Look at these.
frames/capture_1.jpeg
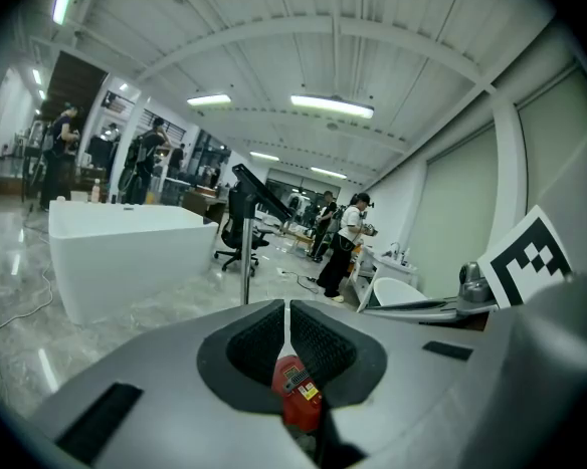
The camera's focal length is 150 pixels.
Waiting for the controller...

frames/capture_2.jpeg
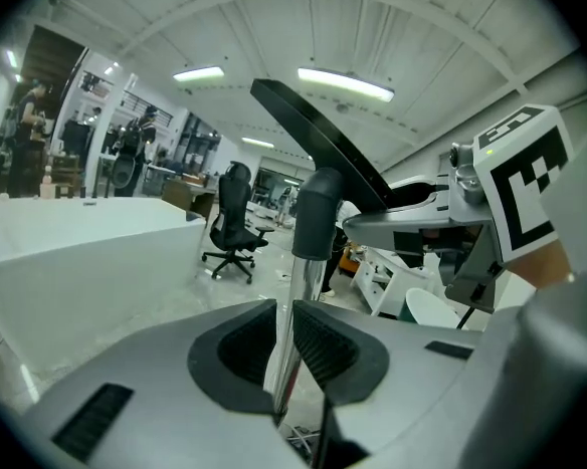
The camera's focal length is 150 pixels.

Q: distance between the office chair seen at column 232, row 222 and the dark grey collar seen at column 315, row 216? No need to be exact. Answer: 133 cm
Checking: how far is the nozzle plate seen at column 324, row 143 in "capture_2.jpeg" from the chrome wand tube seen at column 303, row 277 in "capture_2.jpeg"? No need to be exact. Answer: 13 cm
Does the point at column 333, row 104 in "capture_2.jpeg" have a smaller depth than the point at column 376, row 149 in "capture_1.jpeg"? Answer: yep
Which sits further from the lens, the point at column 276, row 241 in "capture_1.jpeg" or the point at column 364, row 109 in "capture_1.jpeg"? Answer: the point at column 276, row 241 in "capture_1.jpeg"
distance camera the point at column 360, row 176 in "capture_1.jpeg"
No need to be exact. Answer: 430 cm
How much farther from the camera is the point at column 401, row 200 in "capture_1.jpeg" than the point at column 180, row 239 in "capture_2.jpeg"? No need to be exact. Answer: 158 cm
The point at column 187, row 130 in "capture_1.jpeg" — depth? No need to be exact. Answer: 370 cm
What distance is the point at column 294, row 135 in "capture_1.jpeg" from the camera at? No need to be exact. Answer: 347 cm
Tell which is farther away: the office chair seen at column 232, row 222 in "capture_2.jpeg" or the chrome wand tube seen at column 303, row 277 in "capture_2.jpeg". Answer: the office chair
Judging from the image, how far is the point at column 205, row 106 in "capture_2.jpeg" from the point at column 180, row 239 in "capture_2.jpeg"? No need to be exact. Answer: 427 cm
